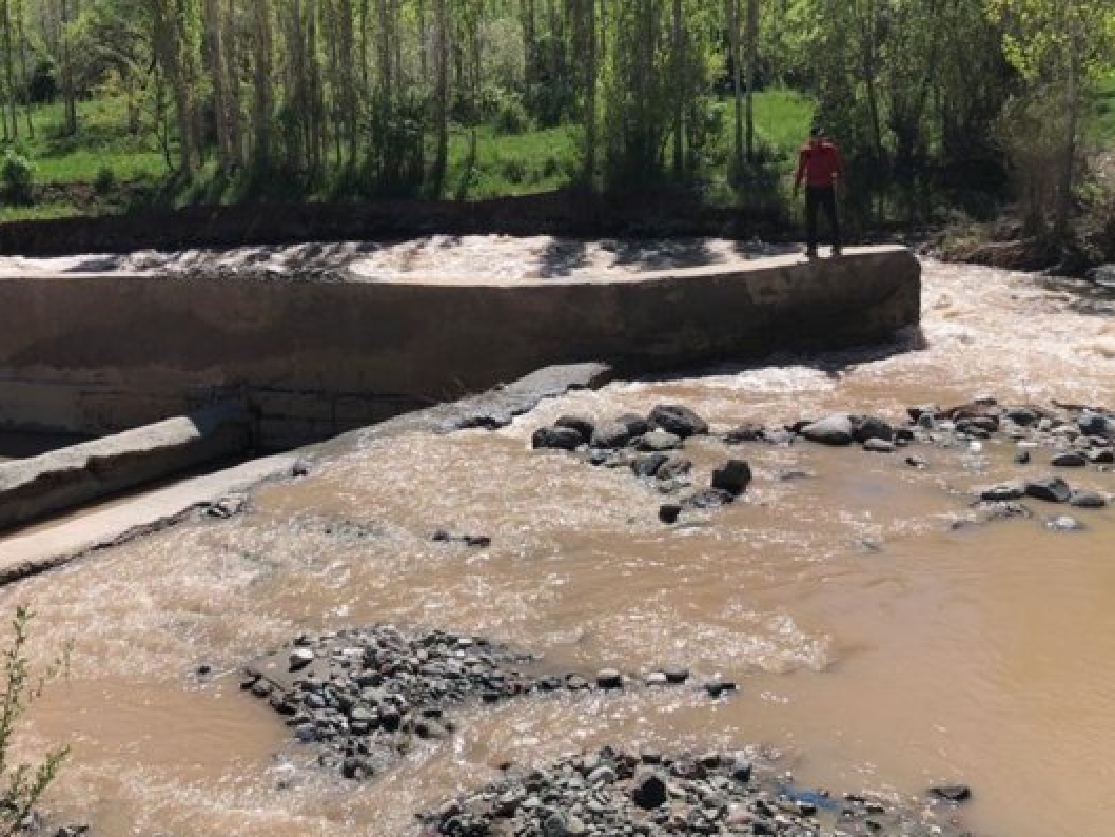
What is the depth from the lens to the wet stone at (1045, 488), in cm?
888.3
